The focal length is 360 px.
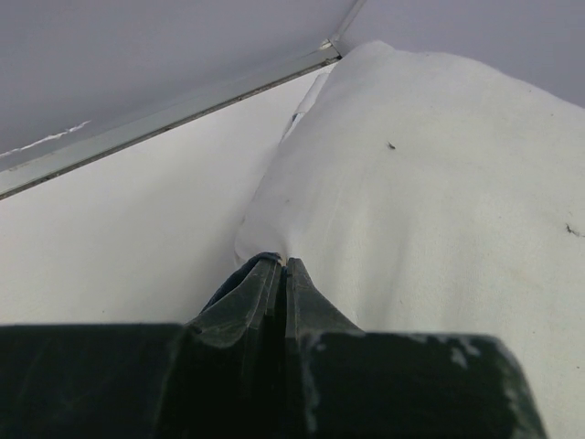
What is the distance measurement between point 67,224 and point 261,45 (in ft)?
1.07

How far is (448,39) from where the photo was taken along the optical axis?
523 millimetres

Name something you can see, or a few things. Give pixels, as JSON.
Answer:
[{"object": "pillow", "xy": [439, 201]}]

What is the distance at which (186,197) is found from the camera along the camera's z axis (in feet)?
1.27

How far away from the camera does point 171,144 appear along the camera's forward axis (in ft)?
1.33

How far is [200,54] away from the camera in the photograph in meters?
0.40

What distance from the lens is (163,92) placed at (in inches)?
16.05

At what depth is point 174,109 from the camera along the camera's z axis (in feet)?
1.40

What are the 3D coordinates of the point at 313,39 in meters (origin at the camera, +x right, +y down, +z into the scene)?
(0.027, -0.294, 0.570)

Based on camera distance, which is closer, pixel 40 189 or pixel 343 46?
pixel 40 189

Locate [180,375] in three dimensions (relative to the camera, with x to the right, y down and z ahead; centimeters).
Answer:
(-1.2, 1.5, 3.6)

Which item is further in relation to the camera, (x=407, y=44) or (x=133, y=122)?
(x=407, y=44)

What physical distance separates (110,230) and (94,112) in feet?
0.41

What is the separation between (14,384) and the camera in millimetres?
31

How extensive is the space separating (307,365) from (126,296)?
1.115ft

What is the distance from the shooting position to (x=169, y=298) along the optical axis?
34.4 centimetres

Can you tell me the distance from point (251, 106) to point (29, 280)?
316 mm
